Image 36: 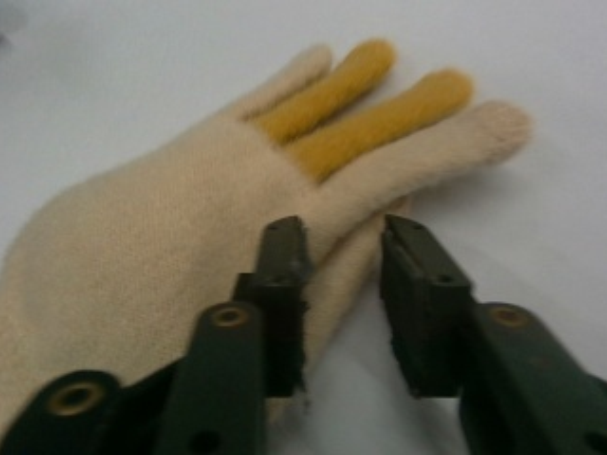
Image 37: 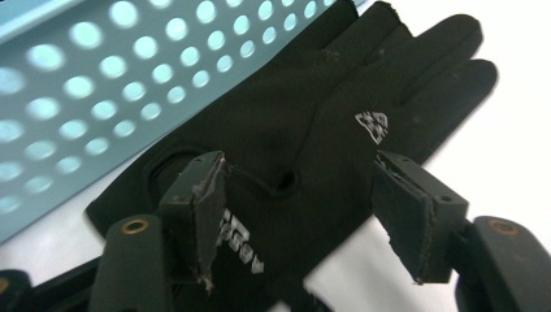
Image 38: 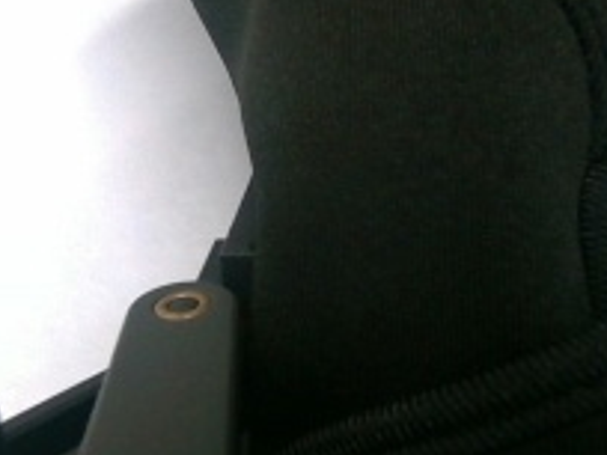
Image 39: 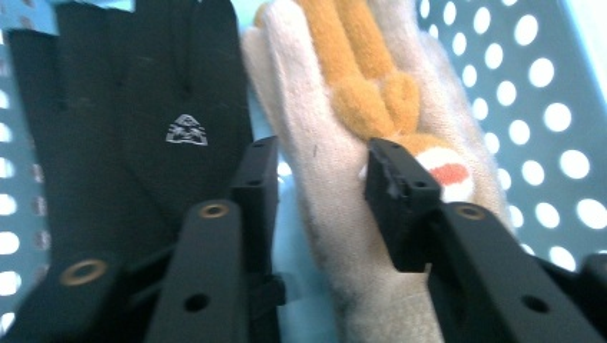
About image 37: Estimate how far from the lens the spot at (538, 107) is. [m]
0.140 m

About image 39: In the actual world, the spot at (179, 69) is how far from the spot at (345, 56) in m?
0.071 m

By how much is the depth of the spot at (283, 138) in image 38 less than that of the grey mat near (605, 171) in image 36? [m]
0.049 m

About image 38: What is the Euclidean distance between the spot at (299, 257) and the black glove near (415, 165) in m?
0.017 m

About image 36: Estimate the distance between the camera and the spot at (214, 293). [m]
0.101 m

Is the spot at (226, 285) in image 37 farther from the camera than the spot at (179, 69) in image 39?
nope

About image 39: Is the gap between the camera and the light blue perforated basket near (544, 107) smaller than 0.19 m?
yep

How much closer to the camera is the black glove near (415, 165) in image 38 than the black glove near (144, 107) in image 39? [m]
0.057 m

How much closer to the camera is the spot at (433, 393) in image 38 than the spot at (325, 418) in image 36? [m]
0.039 m

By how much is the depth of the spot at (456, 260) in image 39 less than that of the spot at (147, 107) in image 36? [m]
0.115 m

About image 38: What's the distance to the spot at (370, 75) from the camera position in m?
0.071 m

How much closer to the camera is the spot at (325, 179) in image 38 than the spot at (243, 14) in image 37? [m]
0.059 m

